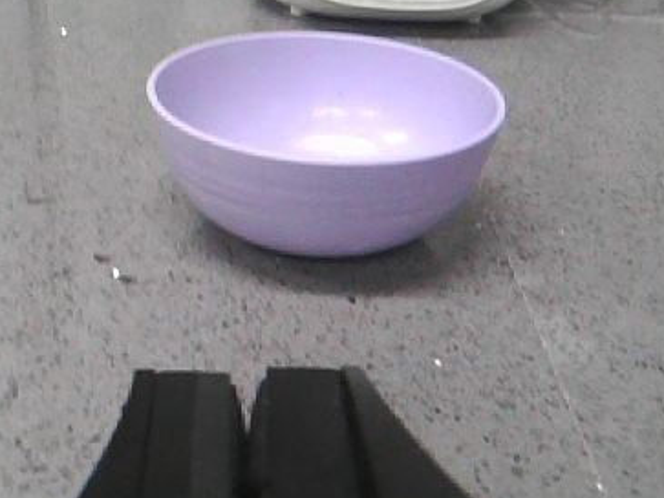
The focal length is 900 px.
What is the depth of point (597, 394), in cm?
28.0
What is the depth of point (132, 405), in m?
0.104
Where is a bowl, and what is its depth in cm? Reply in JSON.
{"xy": [317, 141], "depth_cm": 39.7}
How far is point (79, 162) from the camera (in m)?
0.416
